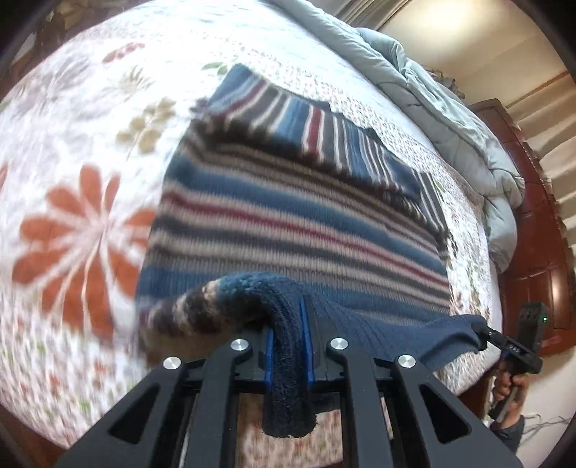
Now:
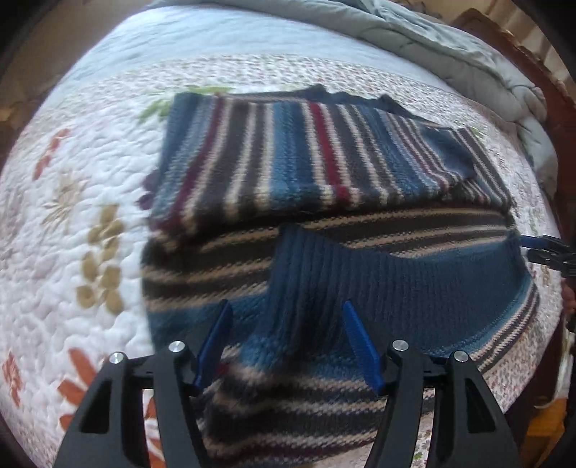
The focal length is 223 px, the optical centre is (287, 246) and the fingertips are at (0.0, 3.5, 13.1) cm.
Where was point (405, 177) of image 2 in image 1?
[357, 166]
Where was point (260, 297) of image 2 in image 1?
[245, 182]
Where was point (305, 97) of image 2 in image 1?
[313, 104]
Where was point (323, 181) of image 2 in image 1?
[305, 142]
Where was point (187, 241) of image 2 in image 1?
[218, 133]
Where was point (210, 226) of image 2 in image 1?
[235, 133]
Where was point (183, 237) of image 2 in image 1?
[219, 130]
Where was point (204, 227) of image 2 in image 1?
[232, 131]
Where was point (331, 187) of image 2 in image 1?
[309, 147]
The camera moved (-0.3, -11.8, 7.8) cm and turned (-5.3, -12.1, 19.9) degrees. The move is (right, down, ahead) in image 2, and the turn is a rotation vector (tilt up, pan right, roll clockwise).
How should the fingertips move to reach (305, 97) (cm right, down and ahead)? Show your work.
In image 1: (313, 104)
Lens distortion: too large to triangulate
Depth by eye: about 24.6 cm
Right of the camera: about 2.4 cm
Down from the camera: about -19.7 cm
From the fingertips = (right, down, depth) - fingertips = (2.4, -19.7, 24.6) - (0.0, 3.5, 13.1) = (2.4, -23.2, 11.5) cm
Would closing now pinch that exact spot? no
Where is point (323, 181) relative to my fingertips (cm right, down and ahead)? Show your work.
In image 1: (305, 142)
Lens distortion: too large to triangulate
Depth by eye: about 17.1 cm
Right of the camera: about 2.9 cm
Down from the camera: about -5.1 cm
From the fingertips = (right, down, depth) - fingertips = (2.9, -5.1, 17.1) - (0.0, 3.5, 13.1) = (2.9, -8.6, 4.0) cm
Would closing now pinch that exact spot? no
